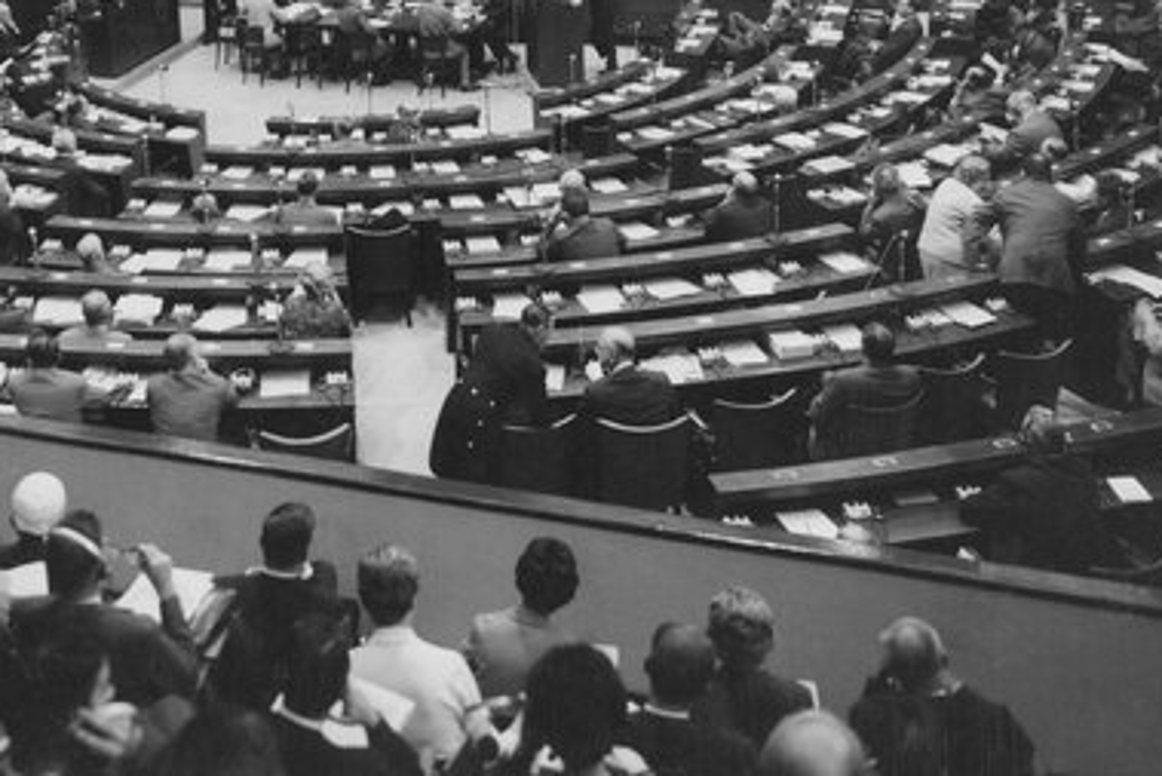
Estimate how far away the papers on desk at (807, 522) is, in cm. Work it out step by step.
Endpoints: (776, 517), (839, 527)
Actual span ≈ 28.4 cm
Span in the image = √((839 - 776)² + (527 - 517)²) = 64 px
Focal length ≈ 1900 px
Distance = focal length × actual span / span in the image = 1900 × 28.4 / 64 = 843.1 cm
